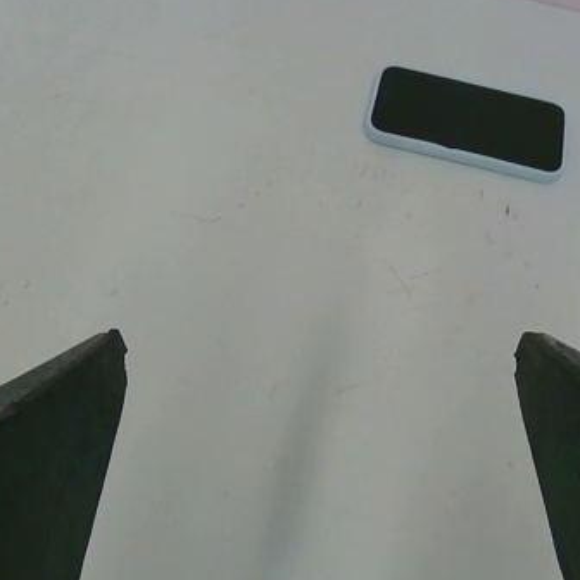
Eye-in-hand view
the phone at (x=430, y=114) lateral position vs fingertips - right 8.0 centimetres
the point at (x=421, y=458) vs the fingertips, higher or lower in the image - lower
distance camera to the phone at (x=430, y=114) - 50.5 centimetres
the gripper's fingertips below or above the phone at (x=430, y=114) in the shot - below
